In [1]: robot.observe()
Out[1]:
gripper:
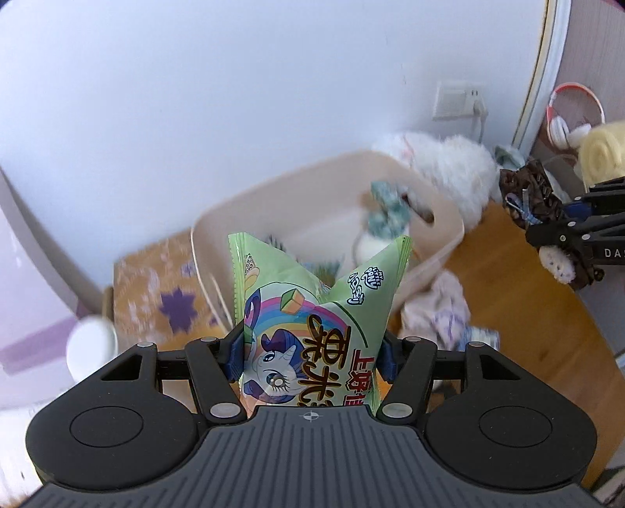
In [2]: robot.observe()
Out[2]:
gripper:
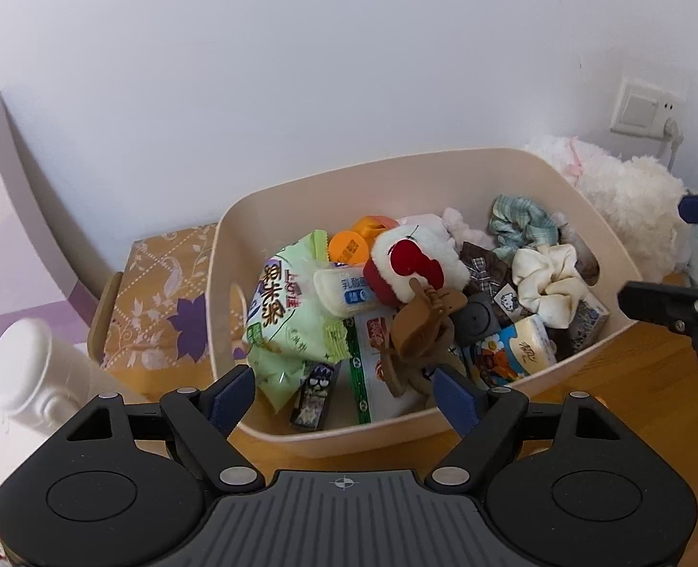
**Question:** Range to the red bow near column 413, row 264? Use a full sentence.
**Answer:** From the viewpoint of this photo, the red bow near column 413, row 264 is 7.3 inches away.

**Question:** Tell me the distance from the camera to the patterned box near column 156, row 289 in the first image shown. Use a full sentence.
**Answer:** Measured from the camera, the patterned box near column 156, row 289 in the first image shown is 16.8 inches away.

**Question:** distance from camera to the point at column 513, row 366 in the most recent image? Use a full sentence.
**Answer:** The distance between the lens and the point at column 513, row 366 in the most recent image is 8.6 inches.

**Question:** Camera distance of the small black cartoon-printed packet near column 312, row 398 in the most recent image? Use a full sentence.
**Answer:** The distance between the lens and the small black cartoon-printed packet near column 312, row 398 in the most recent image is 8.9 inches.

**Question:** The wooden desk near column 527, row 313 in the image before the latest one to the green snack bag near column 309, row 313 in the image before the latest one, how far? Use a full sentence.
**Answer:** The distance of the wooden desk near column 527, row 313 in the image before the latest one from the green snack bag near column 309, row 313 in the image before the latest one is about 15.4 inches.

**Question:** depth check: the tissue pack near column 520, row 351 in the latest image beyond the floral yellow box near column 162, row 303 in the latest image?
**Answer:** no

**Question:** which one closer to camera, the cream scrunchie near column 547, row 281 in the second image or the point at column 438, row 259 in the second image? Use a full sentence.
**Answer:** Between the cream scrunchie near column 547, row 281 in the second image and the point at column 438, row 259 in the second image, the lens is nearest to the point at column 438, row 259 in the second image.

